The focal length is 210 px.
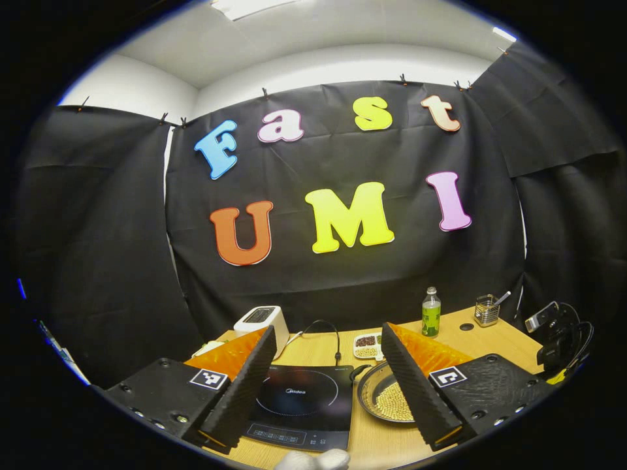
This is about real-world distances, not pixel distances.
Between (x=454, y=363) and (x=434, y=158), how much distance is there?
0.929 metres

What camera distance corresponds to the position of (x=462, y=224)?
0.709m

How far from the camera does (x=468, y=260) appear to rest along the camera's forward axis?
2.260 feet

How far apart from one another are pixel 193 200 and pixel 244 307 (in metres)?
0.622

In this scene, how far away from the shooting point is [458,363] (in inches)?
2.60

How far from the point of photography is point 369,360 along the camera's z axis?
18.85 inches

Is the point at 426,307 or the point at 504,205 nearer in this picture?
the point at 426,307

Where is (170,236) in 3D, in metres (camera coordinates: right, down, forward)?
(-0.746, 0.006, 0.905)

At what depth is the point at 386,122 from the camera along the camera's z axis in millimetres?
779

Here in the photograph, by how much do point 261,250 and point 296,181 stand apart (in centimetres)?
35.3

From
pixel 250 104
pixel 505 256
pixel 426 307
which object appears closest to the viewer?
pixel 426 307

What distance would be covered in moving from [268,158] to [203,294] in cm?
77.1

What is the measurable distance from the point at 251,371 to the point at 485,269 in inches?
37.68

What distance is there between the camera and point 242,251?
0.856 meters

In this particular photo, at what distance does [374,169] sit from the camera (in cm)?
78.5

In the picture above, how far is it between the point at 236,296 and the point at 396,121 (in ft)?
3.806

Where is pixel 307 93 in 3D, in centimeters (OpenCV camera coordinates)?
(-5.2, -82.0, 83.9)

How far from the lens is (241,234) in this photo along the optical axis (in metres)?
0.859

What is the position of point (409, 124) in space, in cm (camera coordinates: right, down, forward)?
(42.4, -58.3, 76.0)

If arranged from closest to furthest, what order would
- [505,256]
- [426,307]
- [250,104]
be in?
[426,307] < [505,256] < [250,104]

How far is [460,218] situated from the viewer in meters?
0.712

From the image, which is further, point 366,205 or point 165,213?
point 165,213

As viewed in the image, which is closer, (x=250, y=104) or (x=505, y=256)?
(x=505, y=256)
